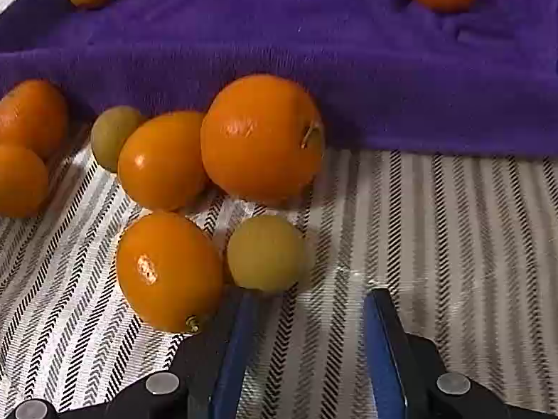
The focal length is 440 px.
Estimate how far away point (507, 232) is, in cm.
14.0
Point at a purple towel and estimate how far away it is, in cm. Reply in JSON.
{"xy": [299, 19], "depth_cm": 22.1}
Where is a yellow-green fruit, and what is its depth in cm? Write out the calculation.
Position in the image: (264, 252)
Edges: (225, 253), (306, 253)
Apparent size = 306 - 225 = 81 px
Real size ≈ 2.3 cm
Depth = focal length * real size / apparent size = 440 * 2.3 / 81 = 12.5 cm
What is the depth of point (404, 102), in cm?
14.9
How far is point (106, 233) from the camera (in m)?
0.15
